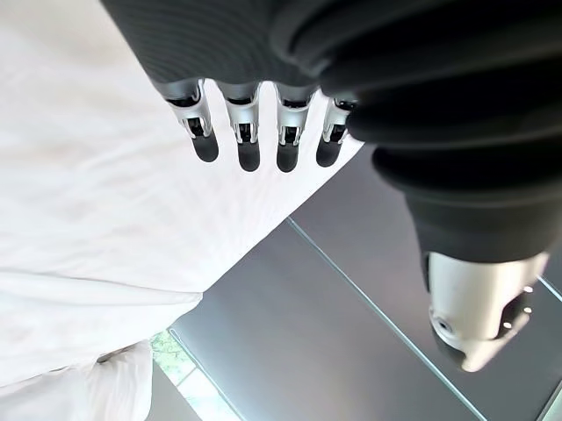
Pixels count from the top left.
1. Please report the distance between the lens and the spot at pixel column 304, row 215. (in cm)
156.6
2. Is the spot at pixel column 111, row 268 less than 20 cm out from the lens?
No
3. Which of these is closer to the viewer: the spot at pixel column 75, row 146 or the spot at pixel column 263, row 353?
spot at pixel column 75, row 146
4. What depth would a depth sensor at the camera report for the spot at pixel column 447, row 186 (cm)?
6.0
